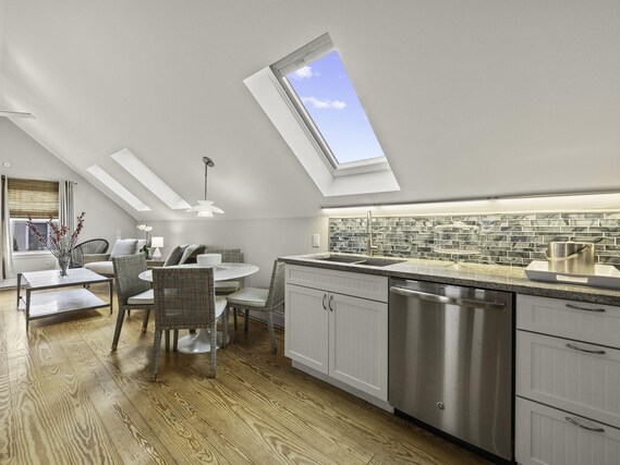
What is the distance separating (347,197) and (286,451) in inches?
75.5

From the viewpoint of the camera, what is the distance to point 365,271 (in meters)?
1.96

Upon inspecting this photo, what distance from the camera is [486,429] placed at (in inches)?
59.5

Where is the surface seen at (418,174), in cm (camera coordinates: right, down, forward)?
(78, -41, 223)

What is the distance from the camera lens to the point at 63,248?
14.3ft

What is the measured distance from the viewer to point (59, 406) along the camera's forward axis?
206 cm

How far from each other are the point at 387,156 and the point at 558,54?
108cm

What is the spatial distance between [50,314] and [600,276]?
4.87 m

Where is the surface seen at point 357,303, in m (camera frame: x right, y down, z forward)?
(0.31, 0.45, 2.03)

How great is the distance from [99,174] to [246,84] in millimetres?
4775

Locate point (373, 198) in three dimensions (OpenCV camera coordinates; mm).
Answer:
(540, -287, 2677)

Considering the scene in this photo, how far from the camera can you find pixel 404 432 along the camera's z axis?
1766 millimetres

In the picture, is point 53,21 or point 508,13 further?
point 53,21

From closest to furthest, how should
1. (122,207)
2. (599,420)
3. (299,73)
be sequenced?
(599,420) < (299,73) < (122,207)

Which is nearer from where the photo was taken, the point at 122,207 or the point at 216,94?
the point at 216,94

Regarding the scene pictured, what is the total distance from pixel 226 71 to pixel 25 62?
273cm

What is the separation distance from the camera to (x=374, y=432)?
69.8 inches

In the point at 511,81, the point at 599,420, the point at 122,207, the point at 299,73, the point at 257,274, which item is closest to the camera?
the point at 599,420

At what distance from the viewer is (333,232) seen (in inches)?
123

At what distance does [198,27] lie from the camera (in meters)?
2.08

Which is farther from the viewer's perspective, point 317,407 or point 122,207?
point 122,207

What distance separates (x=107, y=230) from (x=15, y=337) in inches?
148

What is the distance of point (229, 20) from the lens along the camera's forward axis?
194cm
